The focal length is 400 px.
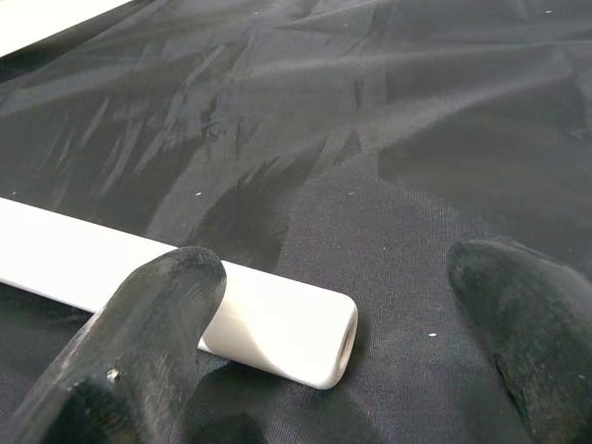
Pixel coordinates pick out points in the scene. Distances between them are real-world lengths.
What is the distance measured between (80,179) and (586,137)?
23.1cm

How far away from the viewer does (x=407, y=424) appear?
0.098m

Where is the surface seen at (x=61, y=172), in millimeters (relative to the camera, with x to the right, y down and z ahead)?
(-114, -24, 195)

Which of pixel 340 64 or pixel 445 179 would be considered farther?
pixel 340 64

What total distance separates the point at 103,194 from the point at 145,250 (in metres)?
0.072

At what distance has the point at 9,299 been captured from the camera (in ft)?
0.462

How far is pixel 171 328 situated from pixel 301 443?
0.051 metres

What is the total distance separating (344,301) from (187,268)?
0.042 m

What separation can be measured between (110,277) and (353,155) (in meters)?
0.109

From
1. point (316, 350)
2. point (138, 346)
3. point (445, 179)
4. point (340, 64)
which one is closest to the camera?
point (138, 346)

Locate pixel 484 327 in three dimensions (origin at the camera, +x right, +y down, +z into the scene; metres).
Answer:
(0.041, 0.023, 0.086)

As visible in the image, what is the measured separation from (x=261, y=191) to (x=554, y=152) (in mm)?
126

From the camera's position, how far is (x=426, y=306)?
0.119 metres

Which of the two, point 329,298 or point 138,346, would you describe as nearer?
point 138,346

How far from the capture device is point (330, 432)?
100mm

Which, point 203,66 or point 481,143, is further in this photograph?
point 203,66

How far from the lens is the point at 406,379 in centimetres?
10.6

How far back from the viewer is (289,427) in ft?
0.337

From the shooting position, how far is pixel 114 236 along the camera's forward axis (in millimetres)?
129

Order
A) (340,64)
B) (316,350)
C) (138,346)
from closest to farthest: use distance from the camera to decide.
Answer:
(138,346)
(316,350)
(340,64)

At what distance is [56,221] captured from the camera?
0.438 ft

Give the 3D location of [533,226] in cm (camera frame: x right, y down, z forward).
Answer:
(8.2, 0.1, 13.6)

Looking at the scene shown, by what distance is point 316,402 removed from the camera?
0.106 metres
